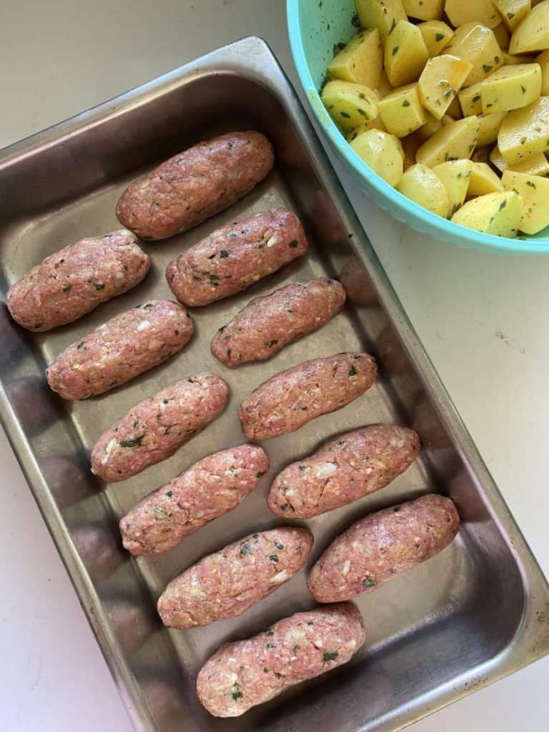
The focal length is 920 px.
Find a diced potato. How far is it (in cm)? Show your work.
Position in the image: (492, 214)
Opposite edges: (452, 216), (521, 211)
Size in pixels = sqrt((521 - 452)^2 + (216 - 211)^2) = 69 px
Physical size ≈ 4.7 cm
Distance = focal length * physical size / size in pixels = 920 * 4.7 / 69 = 62.7 cm
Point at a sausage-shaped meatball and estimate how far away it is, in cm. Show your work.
Position in the image: (278, 658)
Opposite edges: (199, 698), (362, 618)
Size in pixels = sqrt((362 - 199)^2 + (698 - 618)^2) = 182 px
Physical size ≈ 13.1 cm
Distance = focal length * physical size / size in pixels = 920 * 13.1 / 182 = 66.2 cm
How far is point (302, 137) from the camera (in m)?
0.674
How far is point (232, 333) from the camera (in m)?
0.707
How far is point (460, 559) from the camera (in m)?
0.717
